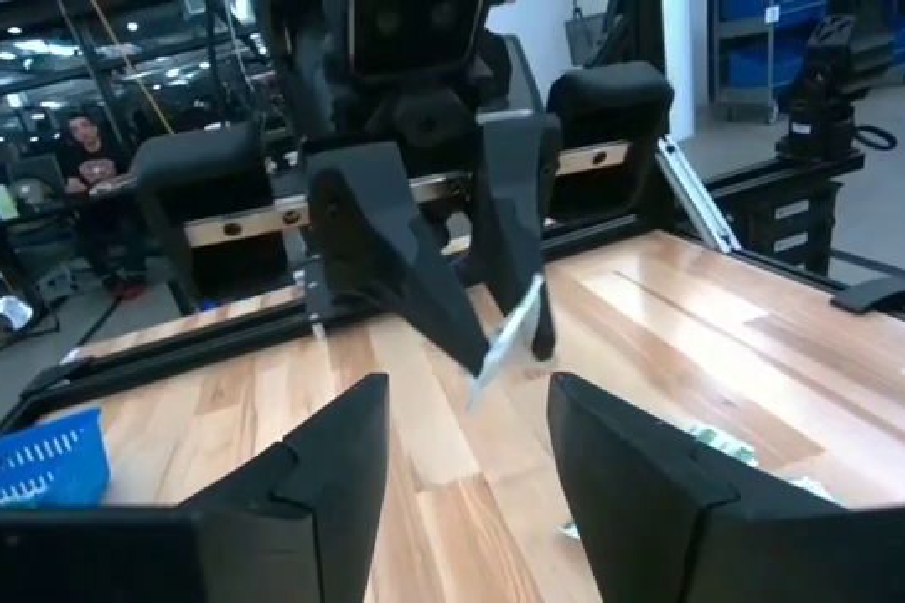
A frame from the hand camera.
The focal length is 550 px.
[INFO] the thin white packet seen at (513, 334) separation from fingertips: 4.0cm.
